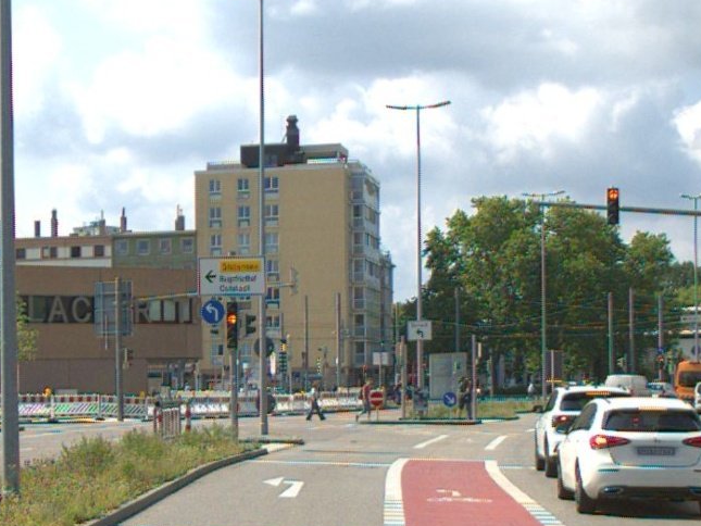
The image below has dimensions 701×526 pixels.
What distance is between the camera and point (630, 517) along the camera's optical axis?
21860 mm

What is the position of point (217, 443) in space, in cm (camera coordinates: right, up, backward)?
(-261, -341, -3458)

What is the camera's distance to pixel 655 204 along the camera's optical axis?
42.8 m

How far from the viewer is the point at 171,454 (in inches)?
1234

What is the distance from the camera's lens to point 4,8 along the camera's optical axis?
19866 mm

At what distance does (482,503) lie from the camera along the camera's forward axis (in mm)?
23686

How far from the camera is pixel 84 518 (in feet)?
60.8

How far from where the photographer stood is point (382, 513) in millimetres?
21642

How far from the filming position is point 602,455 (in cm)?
2249

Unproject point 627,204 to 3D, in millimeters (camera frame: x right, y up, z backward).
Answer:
(6422, 1256, -42366)

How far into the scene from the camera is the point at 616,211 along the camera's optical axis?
42114 millimetres

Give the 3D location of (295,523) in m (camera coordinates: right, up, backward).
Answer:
(-0.62, -2.81, -19.81)
